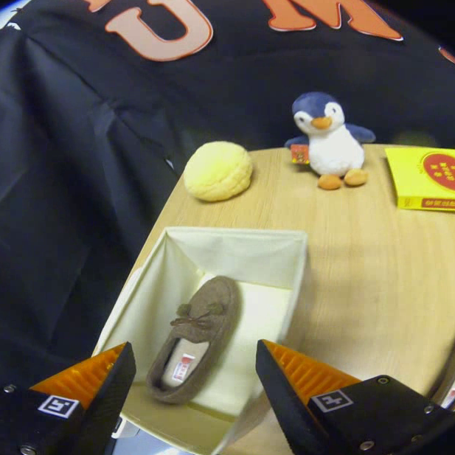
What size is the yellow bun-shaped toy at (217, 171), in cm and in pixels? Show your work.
True size ≈ 15.0 cm
Edge pixels: (183, 174), (252, 168)
Apparent size = √((252 - 183)² + (174 - 168)²) = 69 px
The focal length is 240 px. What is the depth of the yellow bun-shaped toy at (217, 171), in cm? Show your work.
Depth = focal length · true size / apparent size = 240 · 15.0 / 69 = 52.2 cm
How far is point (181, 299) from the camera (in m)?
0.355
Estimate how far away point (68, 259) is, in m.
0.725
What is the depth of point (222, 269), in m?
0.360
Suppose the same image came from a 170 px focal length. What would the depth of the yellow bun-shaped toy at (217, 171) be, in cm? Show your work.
Depth = focal length · true size / apparent size = 170 · 15.0 / 69 = 37.0 cm
